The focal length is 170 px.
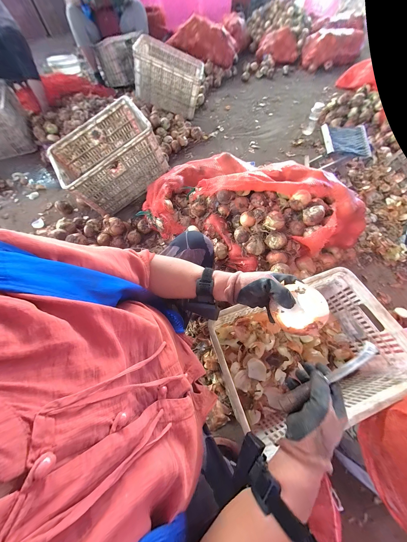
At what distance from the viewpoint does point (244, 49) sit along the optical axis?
178.3cm

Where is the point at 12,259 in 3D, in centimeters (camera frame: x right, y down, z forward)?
(-18.2, -1.1, 16.5)

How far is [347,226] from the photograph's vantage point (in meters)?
0.741

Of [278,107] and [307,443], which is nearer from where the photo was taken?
[307,443]

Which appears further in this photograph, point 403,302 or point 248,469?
point 403,302

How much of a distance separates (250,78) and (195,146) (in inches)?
43.04

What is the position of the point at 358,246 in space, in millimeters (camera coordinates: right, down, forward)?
(827, -129, 925)

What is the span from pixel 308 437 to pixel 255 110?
2.100 m

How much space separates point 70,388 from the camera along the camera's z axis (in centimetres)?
15.1

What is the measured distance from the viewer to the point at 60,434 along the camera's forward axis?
12.9 centimetres

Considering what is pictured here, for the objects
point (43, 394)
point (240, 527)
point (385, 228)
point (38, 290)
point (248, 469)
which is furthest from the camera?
point (385, 228)

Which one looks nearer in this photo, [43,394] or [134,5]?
[43,394]

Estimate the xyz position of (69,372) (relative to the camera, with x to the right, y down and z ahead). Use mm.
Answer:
(-121, 92, 157)

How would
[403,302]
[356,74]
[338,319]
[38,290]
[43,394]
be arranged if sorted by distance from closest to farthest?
[43,394] → [38,290] → [338,319] → [403,302] → [356,74]

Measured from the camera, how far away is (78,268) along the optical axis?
0.715ft

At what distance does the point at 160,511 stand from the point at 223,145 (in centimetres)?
174.3

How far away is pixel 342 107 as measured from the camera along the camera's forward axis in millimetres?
1296

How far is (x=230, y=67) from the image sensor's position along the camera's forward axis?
1646 millimetres

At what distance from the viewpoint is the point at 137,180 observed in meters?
0.993

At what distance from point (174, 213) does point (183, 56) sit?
1.308m

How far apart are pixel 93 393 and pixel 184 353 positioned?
204 millimetres

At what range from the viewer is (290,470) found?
0.238m

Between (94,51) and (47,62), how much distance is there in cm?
30.3
